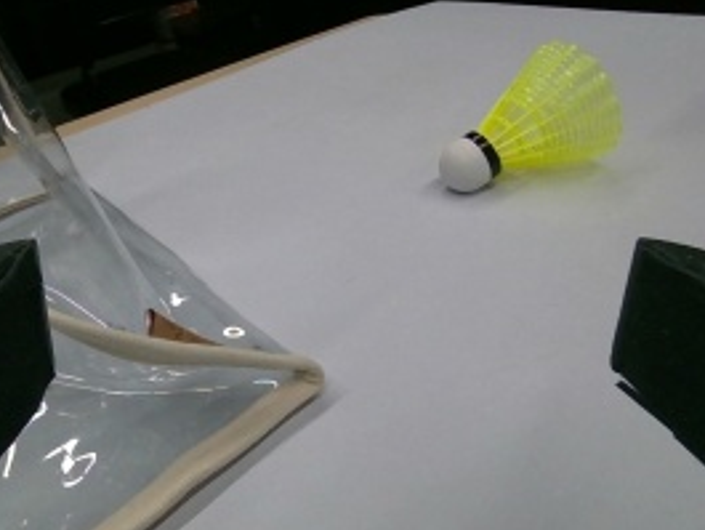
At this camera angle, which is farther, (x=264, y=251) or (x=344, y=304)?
(x=264, y=251)

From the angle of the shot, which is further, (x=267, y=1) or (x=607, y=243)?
(x=267, y=1)

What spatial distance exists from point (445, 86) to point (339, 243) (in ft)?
0.720

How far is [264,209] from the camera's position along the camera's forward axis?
302 millimetres

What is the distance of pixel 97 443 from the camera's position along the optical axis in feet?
0.591

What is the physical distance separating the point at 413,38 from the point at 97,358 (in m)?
0.457

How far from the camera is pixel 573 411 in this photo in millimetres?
186

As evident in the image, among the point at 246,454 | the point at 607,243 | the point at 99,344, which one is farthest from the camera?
the point at 607,243

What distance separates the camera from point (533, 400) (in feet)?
0.622

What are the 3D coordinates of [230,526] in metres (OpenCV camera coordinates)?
(-0.034, 0.072, 0.157)

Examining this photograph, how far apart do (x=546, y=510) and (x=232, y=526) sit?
8.4cm

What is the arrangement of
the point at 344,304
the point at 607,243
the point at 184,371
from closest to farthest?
the point at 184,371
the point at 344,304
the point at 607,243

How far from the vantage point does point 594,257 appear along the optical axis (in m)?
0.251

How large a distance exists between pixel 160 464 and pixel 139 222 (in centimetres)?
16.6

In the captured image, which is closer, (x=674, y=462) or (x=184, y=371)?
(x=674, y=462)

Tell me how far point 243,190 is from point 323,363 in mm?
146

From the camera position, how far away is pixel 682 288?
0.221 ft

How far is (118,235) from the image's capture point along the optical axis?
27.6cm

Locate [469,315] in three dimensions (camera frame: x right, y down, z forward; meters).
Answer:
(0.044, 0.019, 0.225)

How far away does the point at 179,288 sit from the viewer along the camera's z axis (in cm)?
24.8

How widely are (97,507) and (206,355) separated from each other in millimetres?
52

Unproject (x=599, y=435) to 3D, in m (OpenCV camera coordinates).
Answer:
(0.072, 0.050, 0.178)

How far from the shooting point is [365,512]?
6.29 inches
